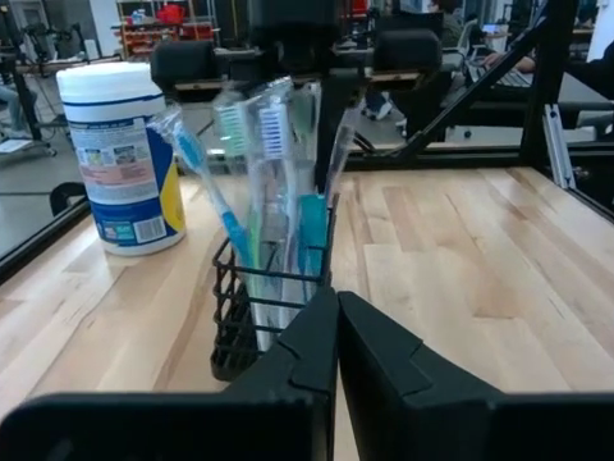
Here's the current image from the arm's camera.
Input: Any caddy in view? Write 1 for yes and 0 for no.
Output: 1
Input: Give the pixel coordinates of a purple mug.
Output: Not found
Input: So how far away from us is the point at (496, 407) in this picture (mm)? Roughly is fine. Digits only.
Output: 38
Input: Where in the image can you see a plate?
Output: Not visible
